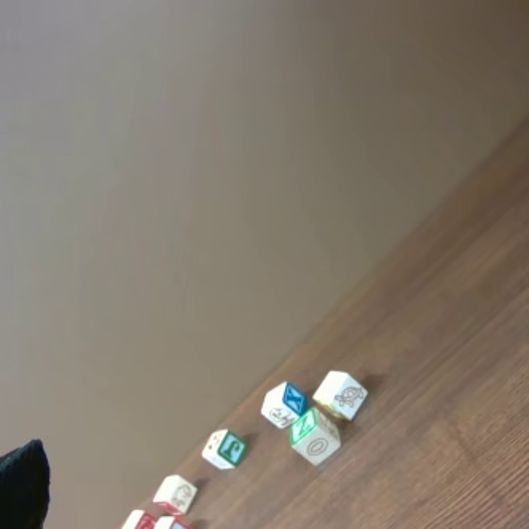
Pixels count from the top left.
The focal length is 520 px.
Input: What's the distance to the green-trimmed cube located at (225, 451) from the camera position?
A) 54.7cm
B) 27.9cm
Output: A)
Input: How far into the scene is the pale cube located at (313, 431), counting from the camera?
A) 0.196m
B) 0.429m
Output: B)
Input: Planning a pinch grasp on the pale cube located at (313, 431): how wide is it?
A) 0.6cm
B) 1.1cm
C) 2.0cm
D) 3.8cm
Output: D)
